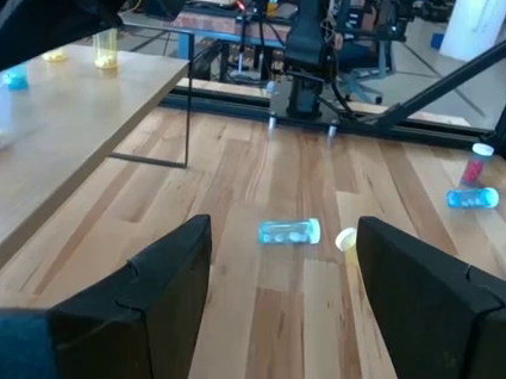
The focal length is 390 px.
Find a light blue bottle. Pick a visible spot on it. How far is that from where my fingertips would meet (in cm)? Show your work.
Where the fingertips would meet: at (291, 235), depth ≈ 11.0 cm
Light blue bottle: at (279, 231), depth ≈ 41.2 cm
Forward = object depth - fingertip depth = 41.2 - 11.0 = 30.2 cm
Right of the fingertips ≈ 1.5 cm
Down from the fingertips ≈ 4.9 cm
Total distance = sqrt(forward^2 + right^2 + down^2) = sqrt(30.2^2 + 1.5^2 + 4.9^2) = 30.6 cm
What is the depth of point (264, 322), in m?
0.32
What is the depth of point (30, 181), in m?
0.21
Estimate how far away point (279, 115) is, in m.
0.68
